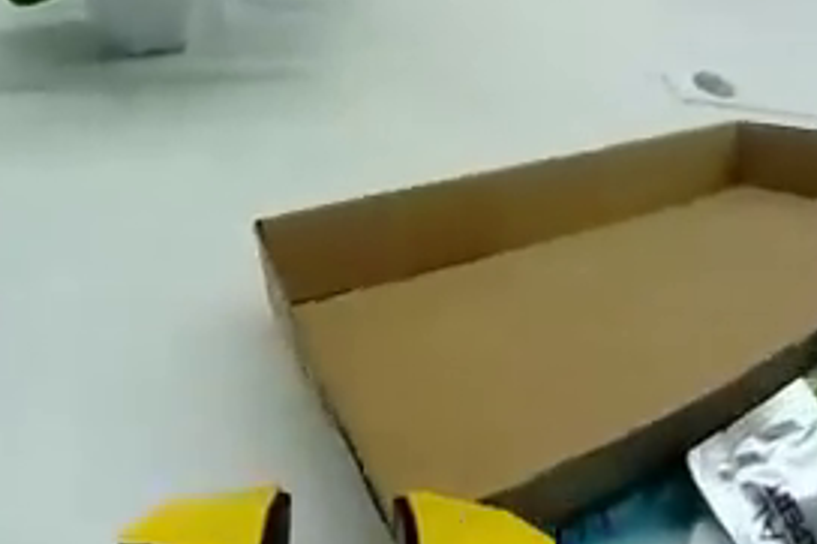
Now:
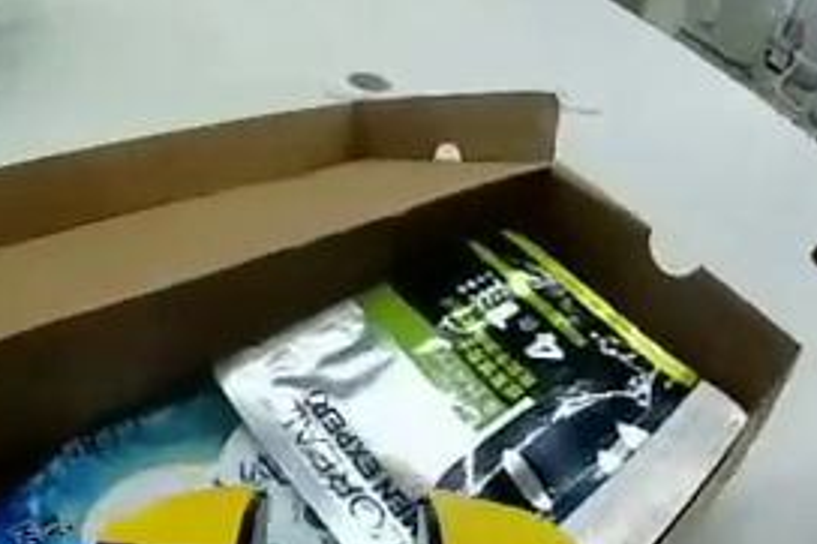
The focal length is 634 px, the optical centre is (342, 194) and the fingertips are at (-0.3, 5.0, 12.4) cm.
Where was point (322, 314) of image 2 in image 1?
[781, 396]
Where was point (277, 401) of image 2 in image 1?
[746, 493]
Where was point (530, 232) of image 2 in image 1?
out of view
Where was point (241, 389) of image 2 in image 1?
[715, 480]
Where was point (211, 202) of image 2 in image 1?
[606, 236]
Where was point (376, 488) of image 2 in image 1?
out of view
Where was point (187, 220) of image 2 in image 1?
[589, 259]
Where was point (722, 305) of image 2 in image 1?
out of view
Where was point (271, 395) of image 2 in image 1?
[741, 487]
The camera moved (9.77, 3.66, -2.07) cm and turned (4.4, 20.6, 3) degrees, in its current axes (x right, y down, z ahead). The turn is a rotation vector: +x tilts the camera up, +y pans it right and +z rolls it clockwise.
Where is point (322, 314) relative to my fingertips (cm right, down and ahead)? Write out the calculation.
In image 1: (781, 396)
Lens distortion: too large to triangulate
Estimated depth: about 24.2 cm
Right of the camera = (x - centre x) * depth / focal length = (322 - 342) * 24.2 / 634 = -0.8 cm
Down from the camera = (y - centre y) * depth / focal length = (314 - 194) * 24.2 / 634 = 4.6 cm
From the fingertips = (right, down, depth) - fingertips = (-0.8, 4.6, 24.2) - (-0.3, 5.0, 12.4) = (-0.5, -0.4, 11.8) cm
Would closing now pinch that exact spot? no
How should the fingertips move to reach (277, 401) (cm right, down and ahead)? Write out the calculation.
In image 1: (746, 493)
Lens distortion: too large to triangulate
Estimated depth: about 21.4 cm
Right of the camera: about -2.3 cm
Down from the camera: about 7.3 cm
From the fingertips = (right, down, depth) - fingertips = (-2.3, 7.3, 21.4) - (-0.3, 5.0, 12.4) = (-2.0, 2.3, 9.0) cm
Would closing now pinch that exact spot? no
